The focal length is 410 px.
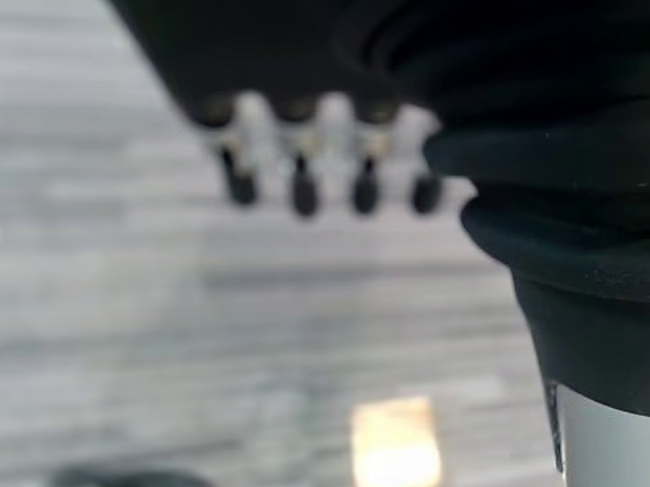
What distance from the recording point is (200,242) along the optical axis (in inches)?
23.04

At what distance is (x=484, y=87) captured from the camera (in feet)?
0.246

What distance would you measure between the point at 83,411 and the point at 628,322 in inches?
22.43

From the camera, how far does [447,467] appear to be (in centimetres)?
53.0

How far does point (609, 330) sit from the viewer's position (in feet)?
0.262

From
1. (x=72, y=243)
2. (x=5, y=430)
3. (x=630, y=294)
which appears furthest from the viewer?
(x=72, y=243)

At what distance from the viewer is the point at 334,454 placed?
0.514m

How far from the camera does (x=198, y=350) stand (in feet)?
1.754

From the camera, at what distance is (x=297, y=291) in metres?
0.584

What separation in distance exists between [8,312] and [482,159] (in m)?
0.609

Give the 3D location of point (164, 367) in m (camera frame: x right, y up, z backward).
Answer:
(-0.201, -0.157, -0.521)

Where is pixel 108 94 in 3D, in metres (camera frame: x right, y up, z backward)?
(-0.309, 0.212, -0.642)

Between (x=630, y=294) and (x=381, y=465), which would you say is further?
(x=381, y=465)

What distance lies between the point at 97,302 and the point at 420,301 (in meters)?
0.437

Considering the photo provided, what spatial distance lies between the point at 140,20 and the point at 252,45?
0.021 meters

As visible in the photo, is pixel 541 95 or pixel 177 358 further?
pixel 177 358

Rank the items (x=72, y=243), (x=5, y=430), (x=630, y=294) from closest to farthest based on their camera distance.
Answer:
1. (x=630, y=294)
2. (x=5, y=430)
3. (x=72, y=243)

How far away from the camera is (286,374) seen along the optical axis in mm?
540

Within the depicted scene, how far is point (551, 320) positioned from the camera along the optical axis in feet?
0.290

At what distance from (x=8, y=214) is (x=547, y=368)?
25.64 inches

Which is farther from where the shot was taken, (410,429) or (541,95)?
(410,429)

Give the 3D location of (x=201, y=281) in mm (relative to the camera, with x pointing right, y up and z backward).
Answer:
(-166, -53, -567)

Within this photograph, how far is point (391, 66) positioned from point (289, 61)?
26 mm
